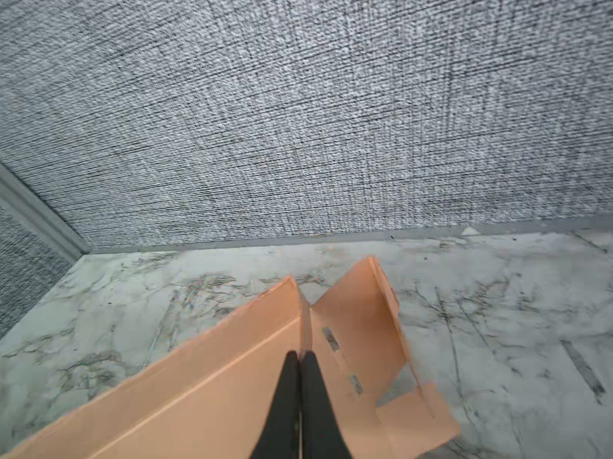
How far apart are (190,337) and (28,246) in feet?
1.57

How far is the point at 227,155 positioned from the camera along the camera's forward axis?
38.1 centimetres

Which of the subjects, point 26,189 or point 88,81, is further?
point 26,189

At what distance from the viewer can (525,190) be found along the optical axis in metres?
0.32

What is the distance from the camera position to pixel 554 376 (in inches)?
8.88

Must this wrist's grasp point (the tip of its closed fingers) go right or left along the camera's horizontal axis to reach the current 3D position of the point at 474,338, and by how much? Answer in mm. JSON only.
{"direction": "right", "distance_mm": 168}

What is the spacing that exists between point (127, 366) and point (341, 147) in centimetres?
40.0

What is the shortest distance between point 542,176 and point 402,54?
212 mm

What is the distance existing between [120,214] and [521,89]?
2.171ft

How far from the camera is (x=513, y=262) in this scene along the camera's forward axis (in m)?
0.30

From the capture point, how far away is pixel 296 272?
382 mm

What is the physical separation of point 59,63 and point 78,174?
20.1 cm

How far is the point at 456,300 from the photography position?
0.960 ft

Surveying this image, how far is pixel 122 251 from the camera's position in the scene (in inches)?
21.82

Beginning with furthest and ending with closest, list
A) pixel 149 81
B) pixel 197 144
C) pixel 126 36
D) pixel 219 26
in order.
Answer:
pixel 197 144, pixel 149 81, pixel 126 36, pixel 219 26

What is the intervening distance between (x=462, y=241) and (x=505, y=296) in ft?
0.26

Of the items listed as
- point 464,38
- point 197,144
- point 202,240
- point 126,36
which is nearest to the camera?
point 464,38

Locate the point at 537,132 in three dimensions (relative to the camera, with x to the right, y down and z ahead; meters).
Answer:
(0.243, -0.096, 0.270)

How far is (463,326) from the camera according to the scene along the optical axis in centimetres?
27.3

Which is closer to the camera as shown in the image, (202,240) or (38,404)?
(38,404)

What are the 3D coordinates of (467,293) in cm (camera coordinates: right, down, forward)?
(18.2, 6.7, 29.4)

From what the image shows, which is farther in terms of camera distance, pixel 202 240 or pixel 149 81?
pixel 202 240

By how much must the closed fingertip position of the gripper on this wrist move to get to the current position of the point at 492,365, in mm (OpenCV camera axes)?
(172, 69, 146)

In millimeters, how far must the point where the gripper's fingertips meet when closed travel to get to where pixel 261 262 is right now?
328

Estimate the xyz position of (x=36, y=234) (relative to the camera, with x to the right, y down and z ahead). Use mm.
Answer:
(-586, 10, 552)

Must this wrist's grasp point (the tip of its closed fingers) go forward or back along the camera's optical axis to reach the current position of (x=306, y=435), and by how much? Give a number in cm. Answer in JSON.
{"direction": "back", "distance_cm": 3.4}

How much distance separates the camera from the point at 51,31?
310 millimetres
